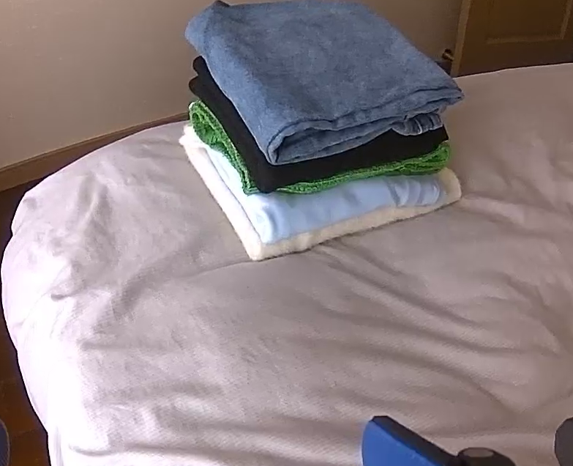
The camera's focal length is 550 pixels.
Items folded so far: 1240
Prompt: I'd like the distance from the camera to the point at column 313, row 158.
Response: 0.544 metres.

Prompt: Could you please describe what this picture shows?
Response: A neat stack of folded fabric items sits on a bed with a pale, wrinkled cover, with parts of a gripper visible at the bottom edge.

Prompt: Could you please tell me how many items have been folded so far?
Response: 1240 items.

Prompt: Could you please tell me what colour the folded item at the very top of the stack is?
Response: The top item is blue.

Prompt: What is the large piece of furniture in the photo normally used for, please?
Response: Sleeping or resting on.

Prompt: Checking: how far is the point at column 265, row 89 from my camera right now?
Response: 0.508 metres.

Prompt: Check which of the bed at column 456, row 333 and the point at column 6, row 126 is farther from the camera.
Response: The point at column 6, row 126.

